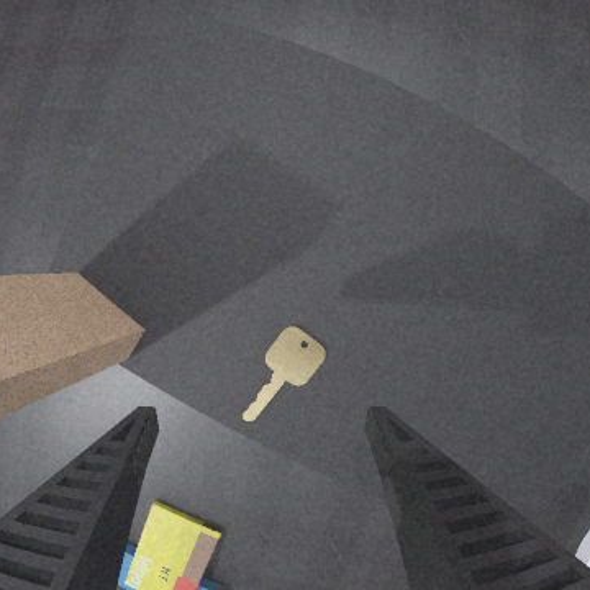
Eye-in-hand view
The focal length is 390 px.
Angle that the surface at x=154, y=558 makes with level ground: 10°
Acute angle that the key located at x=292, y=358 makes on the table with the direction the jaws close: 54°
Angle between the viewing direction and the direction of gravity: 5°
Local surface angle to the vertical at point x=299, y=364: 90°
